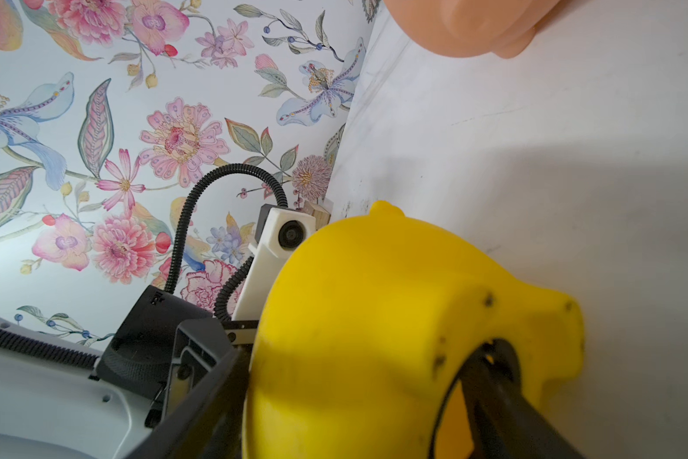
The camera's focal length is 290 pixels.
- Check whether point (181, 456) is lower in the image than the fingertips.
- Yes.
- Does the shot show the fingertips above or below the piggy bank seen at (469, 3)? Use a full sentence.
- In the shot, the fingertips are below the piggy bank seen at (469, 3).
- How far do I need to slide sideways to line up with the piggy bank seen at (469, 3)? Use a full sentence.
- Centering the tool tip on the piggy bank seen at (469, 3) calls for a sideways translation of 1.7 inches right.
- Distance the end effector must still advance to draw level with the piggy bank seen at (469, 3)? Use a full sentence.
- Only counting the approach direction, the piggy bank seen at (469, 3) is forward of the fingertip plane by 2.9 inches.
